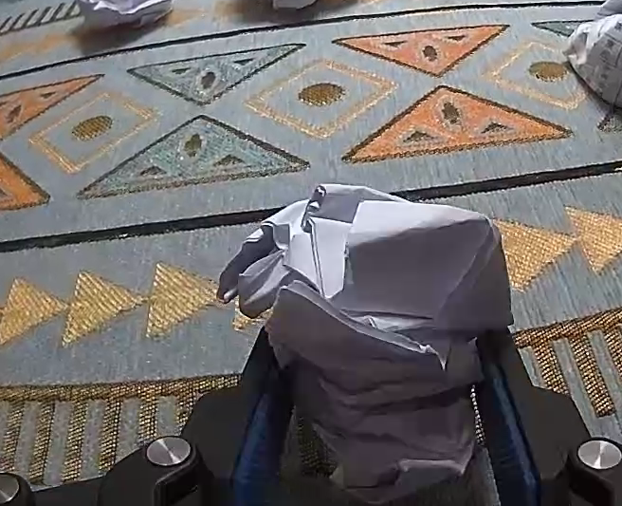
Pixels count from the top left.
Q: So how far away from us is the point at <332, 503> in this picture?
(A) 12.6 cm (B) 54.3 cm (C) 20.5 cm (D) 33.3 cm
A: A
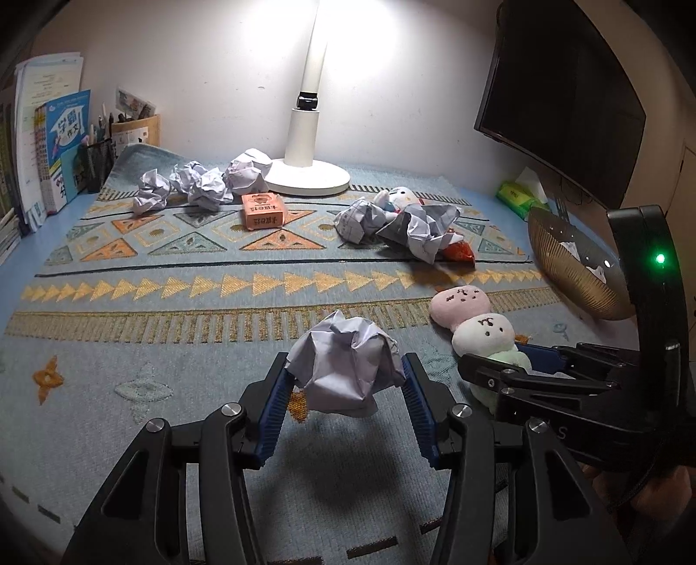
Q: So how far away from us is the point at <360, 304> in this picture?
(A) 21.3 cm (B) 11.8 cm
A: A
